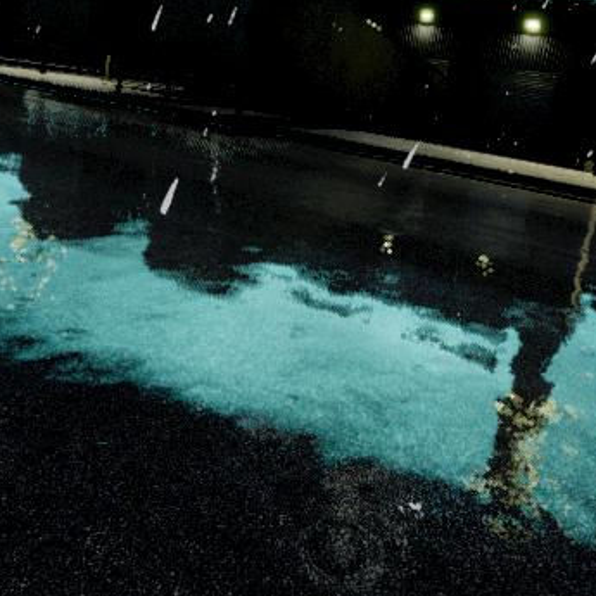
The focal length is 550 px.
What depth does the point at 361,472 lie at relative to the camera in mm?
2119

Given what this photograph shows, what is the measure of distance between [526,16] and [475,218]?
20274mm

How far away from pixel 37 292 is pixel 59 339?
0.61m

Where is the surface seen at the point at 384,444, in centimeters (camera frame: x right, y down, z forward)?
(35, 56, 229)

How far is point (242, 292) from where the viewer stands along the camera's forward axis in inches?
143

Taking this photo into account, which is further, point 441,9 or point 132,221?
point 441,9

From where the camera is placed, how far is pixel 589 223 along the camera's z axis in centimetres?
807

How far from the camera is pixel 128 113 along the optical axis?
49.6ft

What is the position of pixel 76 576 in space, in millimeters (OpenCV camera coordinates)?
(-556, 697, 1641)

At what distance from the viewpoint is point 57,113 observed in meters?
12.5

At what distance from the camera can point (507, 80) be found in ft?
76.8

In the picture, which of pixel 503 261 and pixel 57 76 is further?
pixel 57 76

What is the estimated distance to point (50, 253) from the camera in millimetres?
3901

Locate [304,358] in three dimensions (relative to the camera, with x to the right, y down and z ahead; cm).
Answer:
(5, 29, 289)

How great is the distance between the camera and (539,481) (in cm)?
217

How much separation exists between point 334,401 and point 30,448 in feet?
3.79

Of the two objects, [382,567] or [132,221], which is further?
[132,221]

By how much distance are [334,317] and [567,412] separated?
1394mm

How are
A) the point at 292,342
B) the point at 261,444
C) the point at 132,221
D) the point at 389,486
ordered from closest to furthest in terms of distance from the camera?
the point at 389,486 < the point at 261,444 < the point at 292,342 < the point at 132,221

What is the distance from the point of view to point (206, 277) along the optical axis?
3.82 meters

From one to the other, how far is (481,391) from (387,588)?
4.33 feet

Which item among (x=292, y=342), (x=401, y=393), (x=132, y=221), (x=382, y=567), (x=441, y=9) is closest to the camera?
(x=382, y=567)

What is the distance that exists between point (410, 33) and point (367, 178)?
19.5 meters
